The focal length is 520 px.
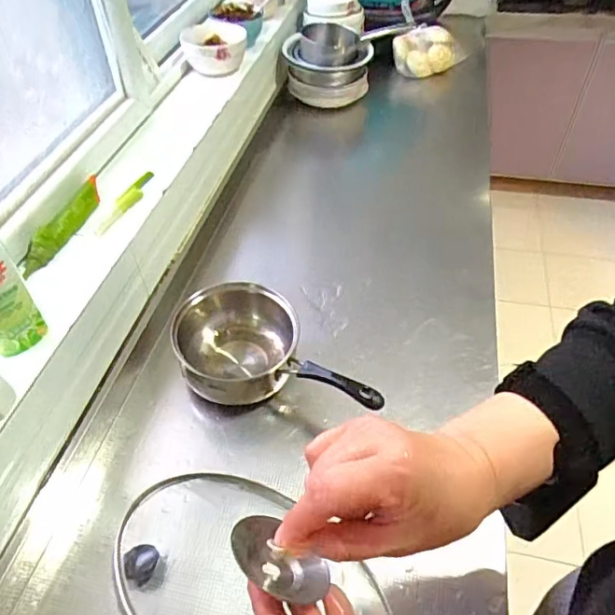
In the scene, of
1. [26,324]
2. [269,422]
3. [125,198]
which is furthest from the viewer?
[125,198]

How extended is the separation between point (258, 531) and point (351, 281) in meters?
1.457

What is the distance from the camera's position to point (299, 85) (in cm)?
124.6

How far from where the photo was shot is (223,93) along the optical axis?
3.722 ft

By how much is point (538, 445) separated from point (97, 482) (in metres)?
0.558

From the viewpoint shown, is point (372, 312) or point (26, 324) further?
point (372, 312)

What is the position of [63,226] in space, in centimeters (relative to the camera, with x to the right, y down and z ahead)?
(-33.4, -11.1, 71.4)

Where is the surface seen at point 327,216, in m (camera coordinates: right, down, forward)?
(0.059, -0.274, 1.606)

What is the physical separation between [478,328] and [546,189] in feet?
4.882

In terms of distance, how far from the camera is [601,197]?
80.02 inches

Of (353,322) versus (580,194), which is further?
(580,194)

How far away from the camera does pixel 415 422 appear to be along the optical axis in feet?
2.282

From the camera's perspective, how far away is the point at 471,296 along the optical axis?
89.1cm

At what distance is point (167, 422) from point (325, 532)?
48.9 centimetres

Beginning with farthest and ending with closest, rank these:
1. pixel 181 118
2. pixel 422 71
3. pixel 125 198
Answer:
1. pixel 422 71
2. pixel 181 118
3. pixel 125 198

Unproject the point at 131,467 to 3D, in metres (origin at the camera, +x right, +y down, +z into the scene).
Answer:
(-0.236, 0.213, 0.688)

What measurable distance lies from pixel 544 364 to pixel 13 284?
50.5cm

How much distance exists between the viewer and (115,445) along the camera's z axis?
691 millimetres

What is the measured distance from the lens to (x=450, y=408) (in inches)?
27.82

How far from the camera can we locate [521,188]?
6.761ft

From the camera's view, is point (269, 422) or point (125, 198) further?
point (125, 198)

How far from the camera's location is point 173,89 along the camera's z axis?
106.2 centimetres

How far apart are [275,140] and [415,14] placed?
512 mm
